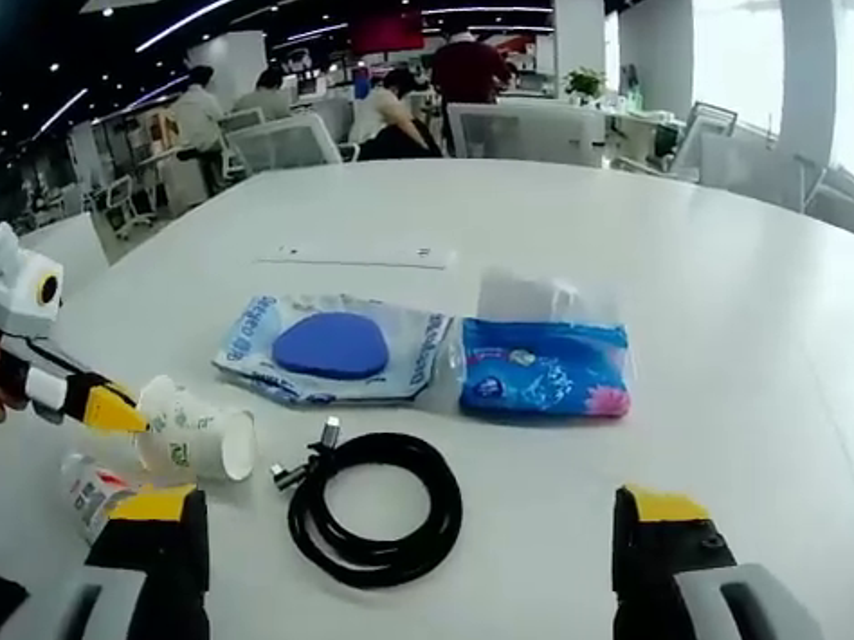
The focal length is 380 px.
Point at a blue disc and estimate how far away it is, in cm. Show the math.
Location: (339, 345)
Edge pixels: (272, 346), (386, 346)
Size in the image = 386 - 272 = 114 px
Physical size ~ 11.1 cm
Distance = focal length * physical size / size in the image = 380 * 11.1 / 114 = 37.0 cm
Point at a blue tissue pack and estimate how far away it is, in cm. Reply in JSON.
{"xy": [559, 370], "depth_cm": 27.7}
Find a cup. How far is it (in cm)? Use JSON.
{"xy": [199, 438], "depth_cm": 22.9}
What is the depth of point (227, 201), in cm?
93.1
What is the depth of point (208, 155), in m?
3.054
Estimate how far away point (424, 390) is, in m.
0.316
